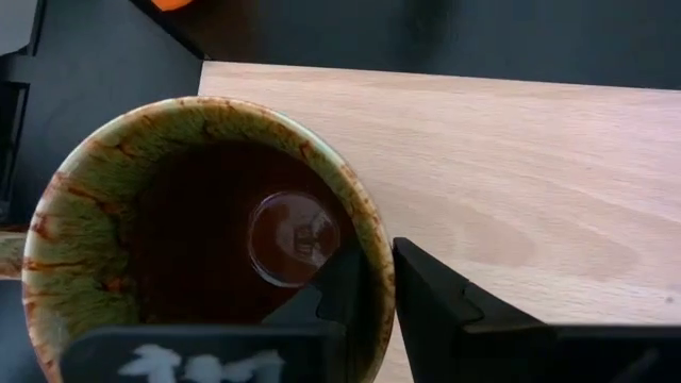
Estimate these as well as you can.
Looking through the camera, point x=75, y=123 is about 11.8 inches away.
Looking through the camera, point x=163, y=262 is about 5.3 inches away.
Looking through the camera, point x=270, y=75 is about 9.0 inches away.
